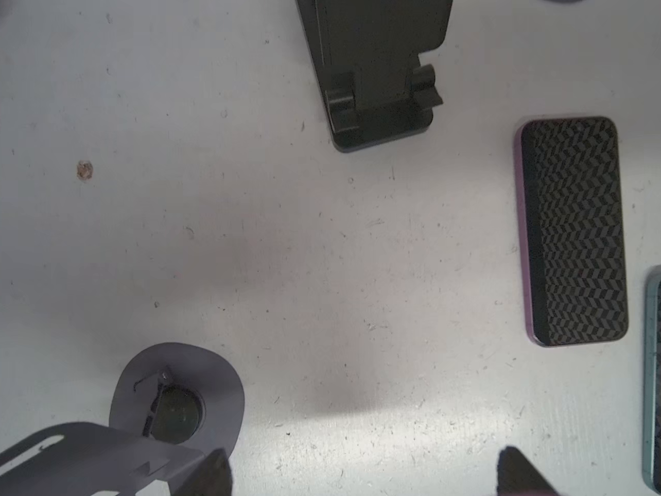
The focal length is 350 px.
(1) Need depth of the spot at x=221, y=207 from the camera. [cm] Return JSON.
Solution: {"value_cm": 24.1}
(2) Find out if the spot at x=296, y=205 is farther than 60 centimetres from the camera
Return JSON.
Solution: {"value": false}
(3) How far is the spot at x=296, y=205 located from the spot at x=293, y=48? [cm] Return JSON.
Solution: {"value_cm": 10.3}
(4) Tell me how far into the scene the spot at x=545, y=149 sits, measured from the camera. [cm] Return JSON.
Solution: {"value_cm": 24.0}
